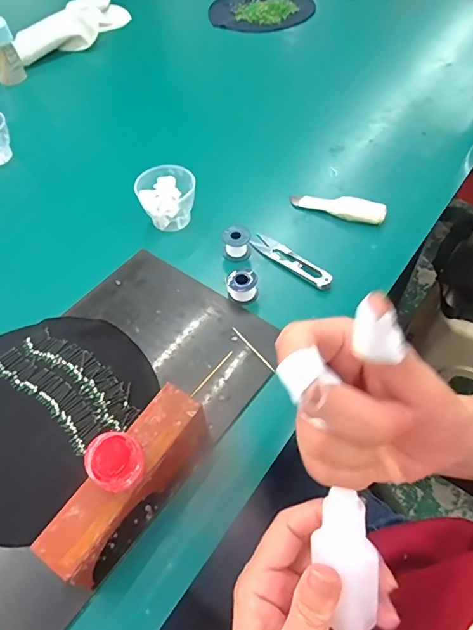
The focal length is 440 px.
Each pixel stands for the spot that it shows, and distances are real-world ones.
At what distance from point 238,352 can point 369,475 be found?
8.33 inches

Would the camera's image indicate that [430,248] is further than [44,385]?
Yes

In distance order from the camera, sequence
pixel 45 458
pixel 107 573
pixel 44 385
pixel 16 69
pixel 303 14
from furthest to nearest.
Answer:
pixel 303 14, pixel 16 69, pixel 44 385, pixel 45 458, pixel 107 573

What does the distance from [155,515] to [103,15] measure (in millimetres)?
928

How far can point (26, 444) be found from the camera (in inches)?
14.04

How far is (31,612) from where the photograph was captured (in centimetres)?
29.1

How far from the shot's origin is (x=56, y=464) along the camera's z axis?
347 mm

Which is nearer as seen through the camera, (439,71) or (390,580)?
(390,580)

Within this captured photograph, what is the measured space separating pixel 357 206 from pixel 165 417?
0.325 metres

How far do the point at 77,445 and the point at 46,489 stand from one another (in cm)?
3.7

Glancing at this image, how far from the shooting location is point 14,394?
0.381 metres

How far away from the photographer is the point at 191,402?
322 millimetres

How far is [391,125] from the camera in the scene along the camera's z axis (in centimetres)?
60.9

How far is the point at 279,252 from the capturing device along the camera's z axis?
471 millimetres

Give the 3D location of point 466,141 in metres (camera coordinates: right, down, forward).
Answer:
(0.309, -0.234, 0.597)

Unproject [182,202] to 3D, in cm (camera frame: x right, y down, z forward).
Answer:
(-6.0, -12.7, 50.1)

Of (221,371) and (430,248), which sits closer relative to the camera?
(221,371)

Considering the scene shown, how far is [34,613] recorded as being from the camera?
29.0 cm

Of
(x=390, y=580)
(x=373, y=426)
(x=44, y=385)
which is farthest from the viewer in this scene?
(x=44, y=385)

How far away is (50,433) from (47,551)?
0.110 meters

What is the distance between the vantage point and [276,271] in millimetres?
464

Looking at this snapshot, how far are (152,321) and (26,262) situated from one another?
34.7 centimetres

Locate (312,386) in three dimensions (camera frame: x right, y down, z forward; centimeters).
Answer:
(2.8, 2.7, 16.5)
